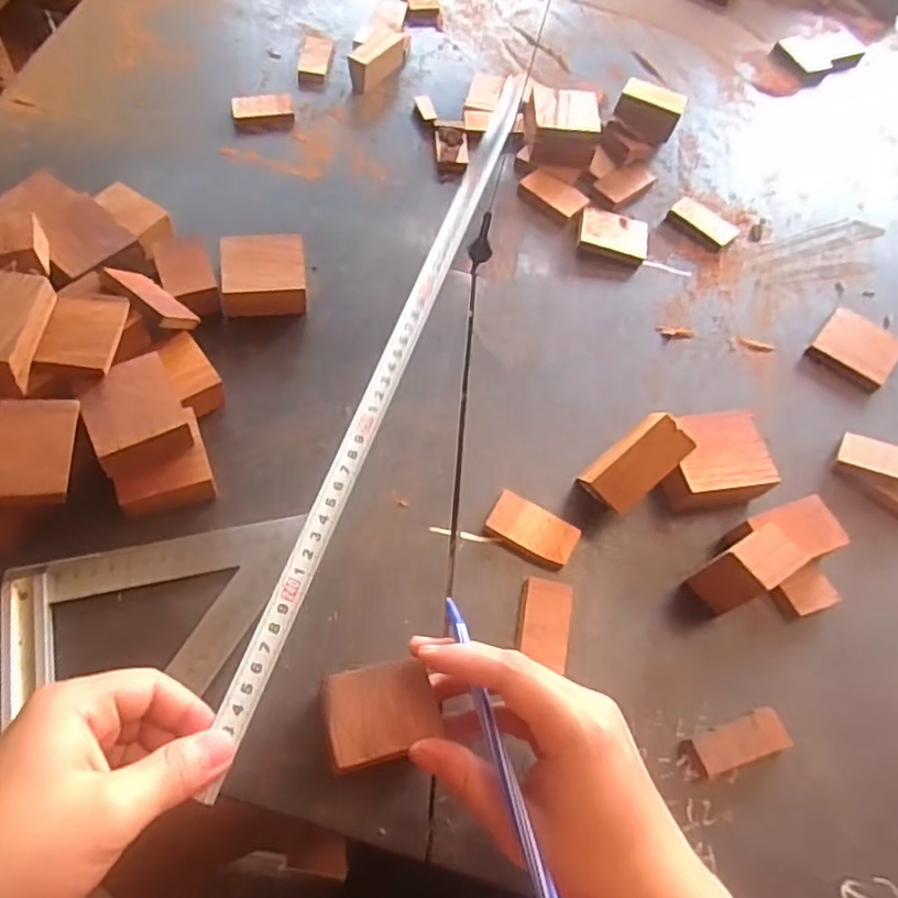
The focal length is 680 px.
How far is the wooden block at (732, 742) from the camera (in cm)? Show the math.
Edge pixels: (691, 761), (783, 723)
Real size ≈ 5.5 cm
Size in the image = √((783 − 691)² + (761 − 723)²) = 100 px
Distance from the camera = focal length × real size ÷ size in the image = 680 × 5.5 ÷ 100 = 37.4 cm
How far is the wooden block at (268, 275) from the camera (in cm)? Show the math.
Edge pixels: (220, 275), (306, 275)
Real size ≈ 6.5 cm
Size in the image = 306 − 220 = 86 px
Distance from the camera = focal length × real size ÷ size in the image = 680 × 6.5 ÷ 86 = 51.4 cm
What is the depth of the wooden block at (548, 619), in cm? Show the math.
Edge pixels: (552, 580), (542, 665)
Real size ≈ 5.1 cm
Size in the image = √((552 − 542)² + (665 − 580)²) = 86 px
Distance from the camera = focal length × real size ÷ size in the image = 680 × 5.1 ÷ 86 = 40.3 cm
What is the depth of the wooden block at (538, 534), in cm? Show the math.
Edge pixels: (492, 508), (571, 554)
Real size ≈ 5.9 cm
Size in the image = √((571 − 492)² + (554 − 508)²) = 91 px
Distance from the camera = focal length × real size ÷ size in the image = 680 × 5.9 ÷ 91 = 44.1 cm
